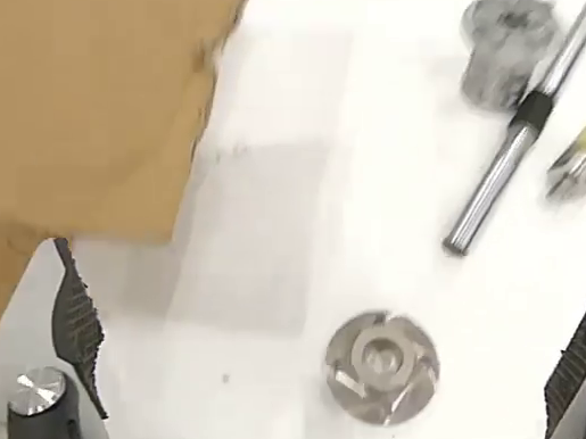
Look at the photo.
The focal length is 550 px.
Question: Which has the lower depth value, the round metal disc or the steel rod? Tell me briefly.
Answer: The round metal disc is closer.

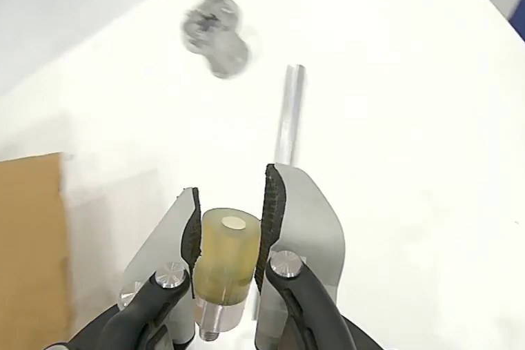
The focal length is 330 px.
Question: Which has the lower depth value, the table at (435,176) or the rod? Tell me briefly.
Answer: The table is closer.

